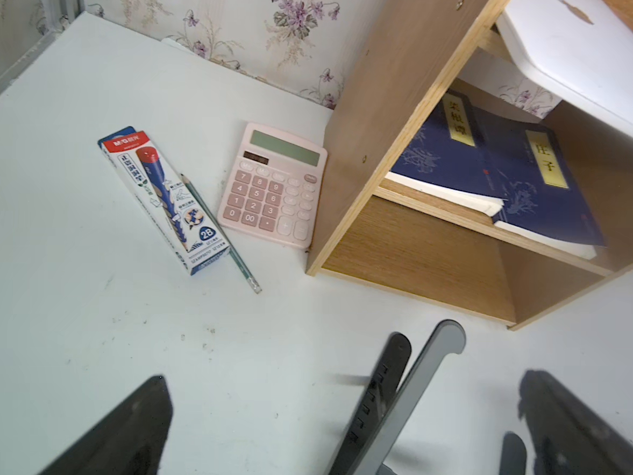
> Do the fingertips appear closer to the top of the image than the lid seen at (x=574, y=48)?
no
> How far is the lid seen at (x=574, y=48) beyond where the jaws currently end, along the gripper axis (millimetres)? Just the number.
198
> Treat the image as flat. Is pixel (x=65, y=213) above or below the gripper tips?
above
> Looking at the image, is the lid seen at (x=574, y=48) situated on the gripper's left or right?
right
